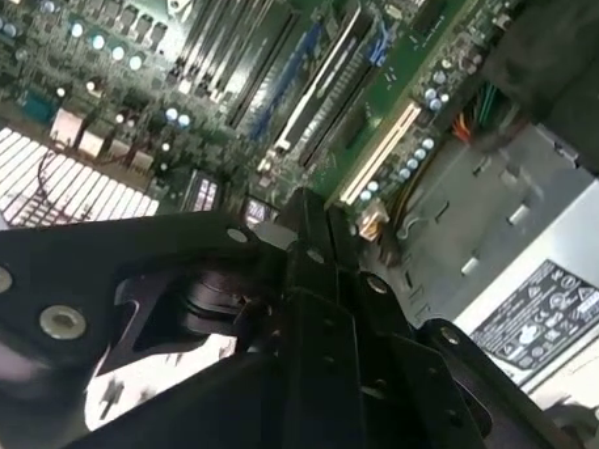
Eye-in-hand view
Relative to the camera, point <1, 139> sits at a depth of 32.4 centimetres.
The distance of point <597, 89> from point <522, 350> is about 14.2 centimetres.
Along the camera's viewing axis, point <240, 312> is 11.6 centimetres out.
